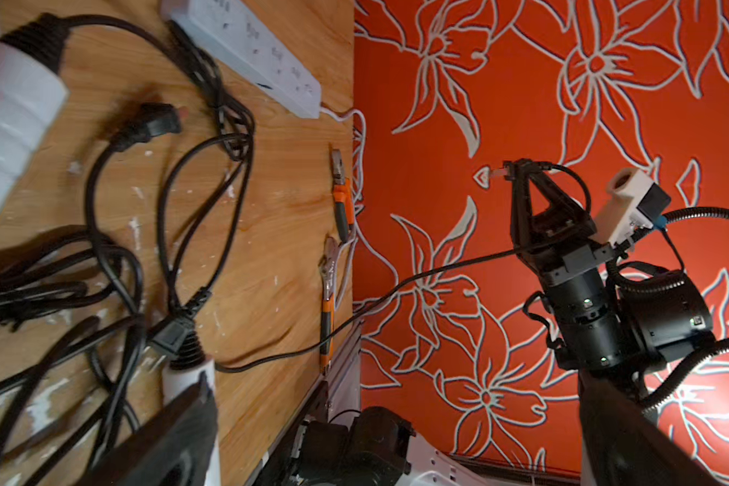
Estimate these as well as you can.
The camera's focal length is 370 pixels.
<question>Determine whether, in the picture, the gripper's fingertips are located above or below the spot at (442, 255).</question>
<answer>Below</answer>
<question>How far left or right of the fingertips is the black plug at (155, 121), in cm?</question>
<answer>15.5 cm left</answer>
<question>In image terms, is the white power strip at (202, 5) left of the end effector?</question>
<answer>Yes</answer>
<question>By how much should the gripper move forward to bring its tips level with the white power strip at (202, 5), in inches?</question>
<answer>9.1 in</answer>
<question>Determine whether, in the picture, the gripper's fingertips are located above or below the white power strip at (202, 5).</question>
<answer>Below</answer>
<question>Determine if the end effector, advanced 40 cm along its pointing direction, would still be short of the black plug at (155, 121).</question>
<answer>No</answer>
